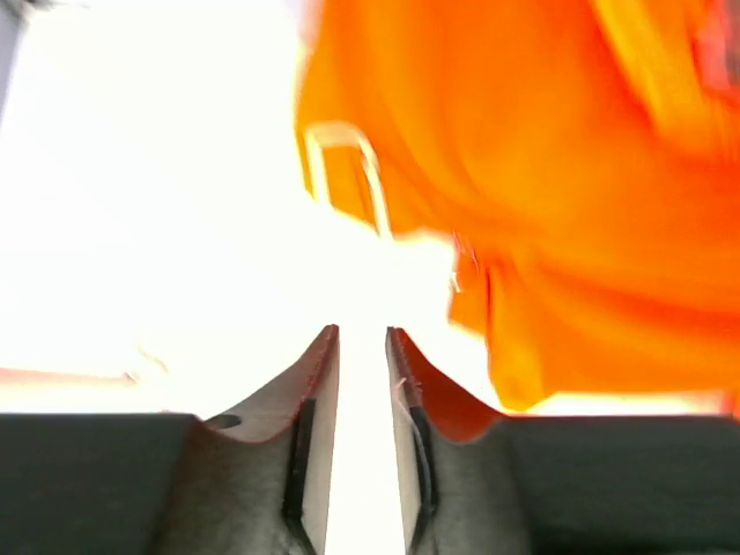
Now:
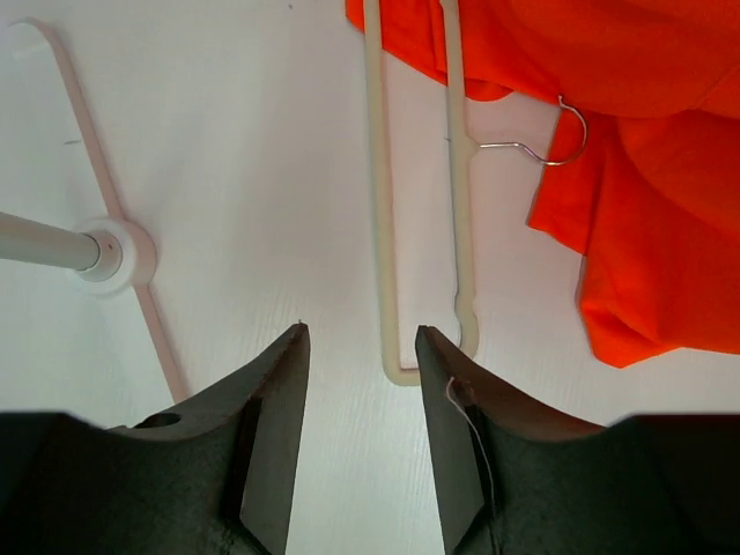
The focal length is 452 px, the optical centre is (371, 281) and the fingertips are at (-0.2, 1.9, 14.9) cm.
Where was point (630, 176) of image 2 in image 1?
[513, 289]
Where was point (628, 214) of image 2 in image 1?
[512, 316]
